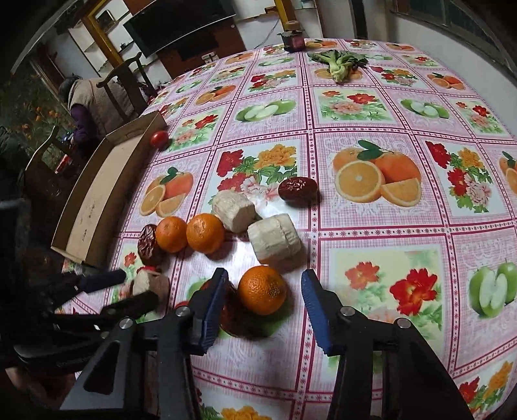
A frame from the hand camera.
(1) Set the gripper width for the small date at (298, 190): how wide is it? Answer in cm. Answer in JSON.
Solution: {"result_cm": 2.1}
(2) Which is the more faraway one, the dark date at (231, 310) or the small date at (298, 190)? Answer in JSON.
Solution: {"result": "small date"}
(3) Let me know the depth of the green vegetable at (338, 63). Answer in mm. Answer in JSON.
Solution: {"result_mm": 237}
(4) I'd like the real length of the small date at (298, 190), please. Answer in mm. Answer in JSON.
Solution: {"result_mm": 33}
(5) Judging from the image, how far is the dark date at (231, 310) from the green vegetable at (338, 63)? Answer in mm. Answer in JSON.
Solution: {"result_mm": 375}
